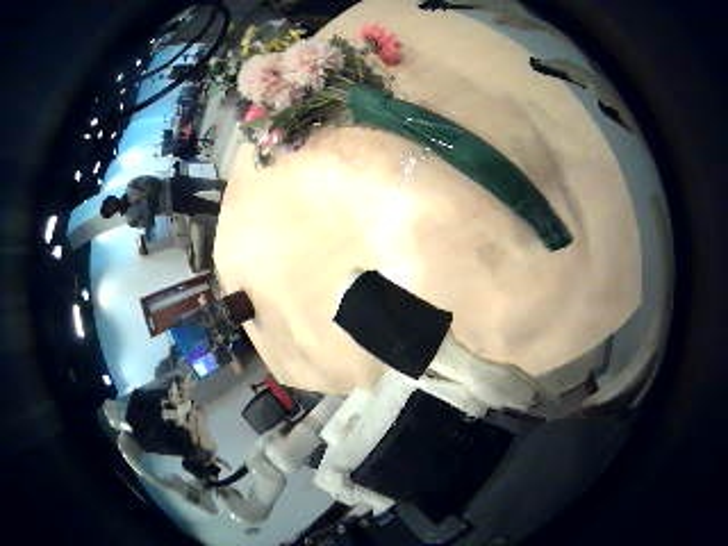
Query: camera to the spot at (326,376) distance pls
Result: Somewhere near 42.3 cm.
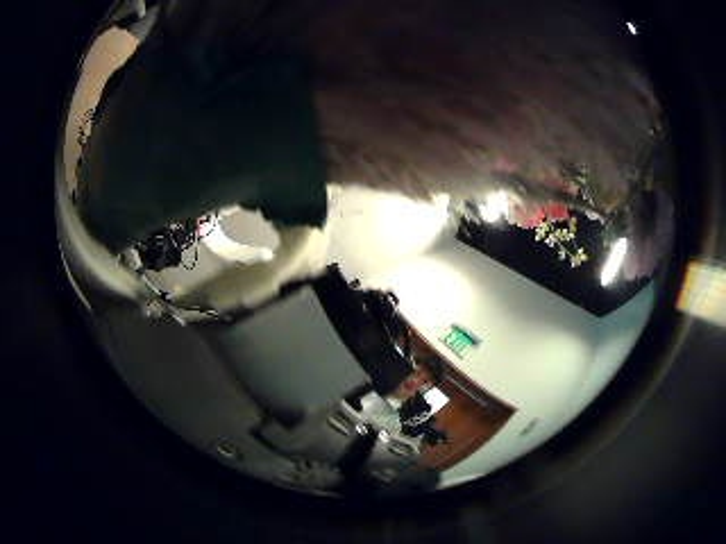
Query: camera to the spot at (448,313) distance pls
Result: Somewhere near 124.7 cm.
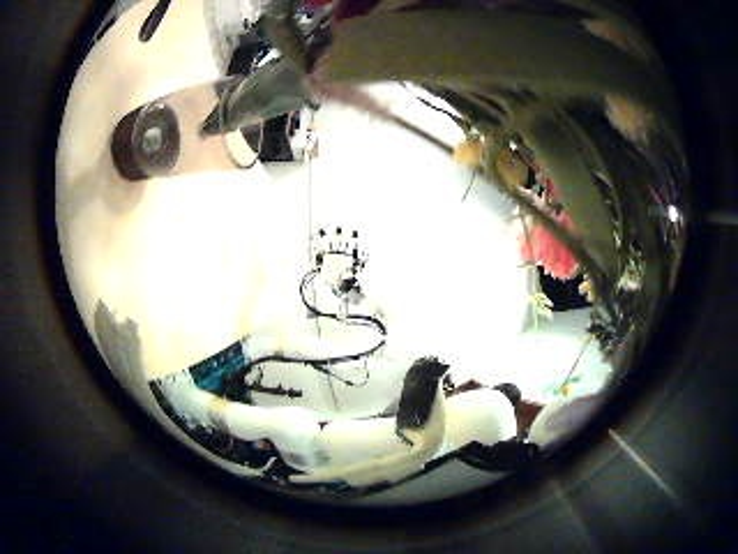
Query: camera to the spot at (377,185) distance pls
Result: Somewhere near 178.2 cm.
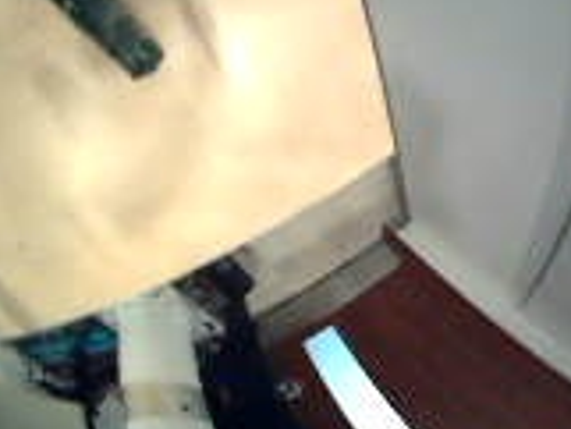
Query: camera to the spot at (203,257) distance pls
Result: Somewhere near 28.0 cm.
